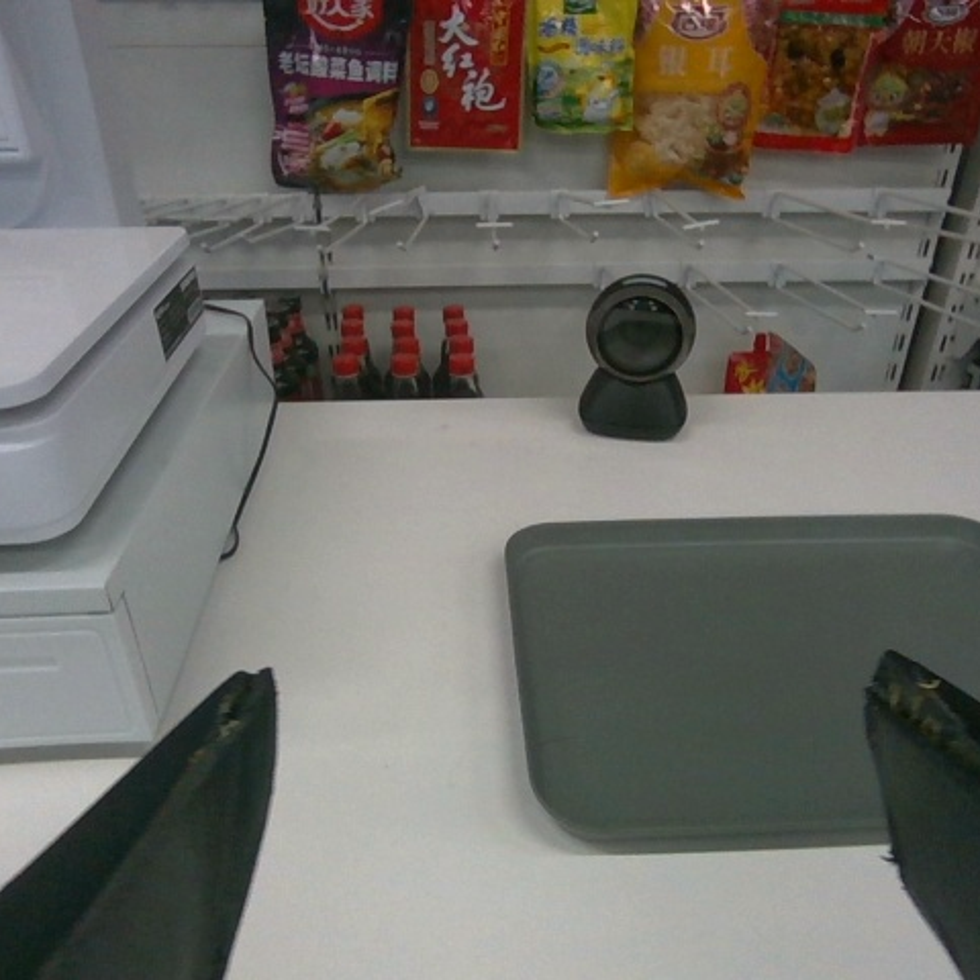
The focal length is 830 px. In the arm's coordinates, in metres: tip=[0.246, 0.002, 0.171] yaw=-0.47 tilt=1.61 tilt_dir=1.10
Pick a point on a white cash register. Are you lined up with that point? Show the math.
White cash register: at (1, 452)
Going straight down, the gripper lands: below the image
Gap right in the image ≈ -0.200 m
Gap up in the image ≈ 0.225 m
Image right, in the arm's axes = (cos(yaw), sin(yaw)) = (cos(-0.47), sin(-0.47)) = (0.892, -0.453)
Image up, in the arm's axes = (-sin(yaw), cos(yaw)) = (0.453, 0.892)
Move = gap right × image right + gap up × image up = -0.200 × (0.892, -0.453) + 0.225 × (0.453, 0.892) = (-0.076, 0.291) m
Target = tip + move = (0.246, 0.002) + (-0.076, 0.291) = (0.170, 0.293) m
Distance to move = √((-0.076)² + 0.291²) = 0.301 m
Lined up (within 0.02 m)? 0.301 ≥ 0.02, so no
